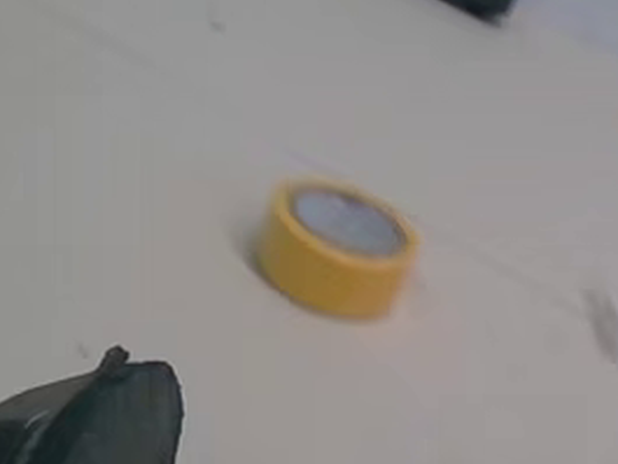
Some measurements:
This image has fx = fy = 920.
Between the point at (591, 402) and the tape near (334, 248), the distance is 9.1 cm.
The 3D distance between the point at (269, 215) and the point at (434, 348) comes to 6.2 cm.
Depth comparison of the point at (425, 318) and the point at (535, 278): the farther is the point at (535, 278).
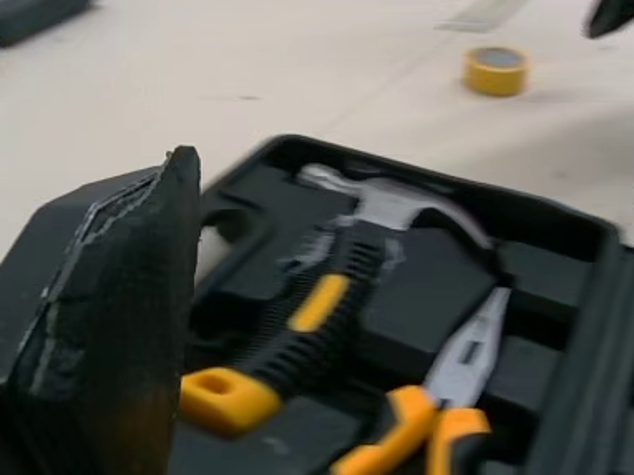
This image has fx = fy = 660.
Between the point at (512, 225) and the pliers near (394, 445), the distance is 14.3 cm.
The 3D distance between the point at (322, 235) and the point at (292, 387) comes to 8.8 cm.
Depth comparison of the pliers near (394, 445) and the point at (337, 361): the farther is the point at (337, 361).
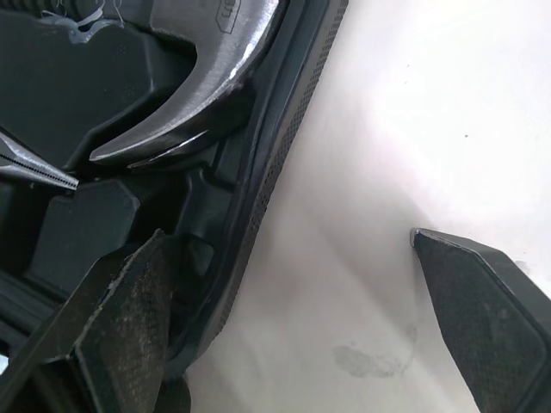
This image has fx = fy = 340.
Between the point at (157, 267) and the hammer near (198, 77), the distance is 4.4 cm.
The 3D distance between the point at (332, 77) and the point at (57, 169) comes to 8.2 cm.
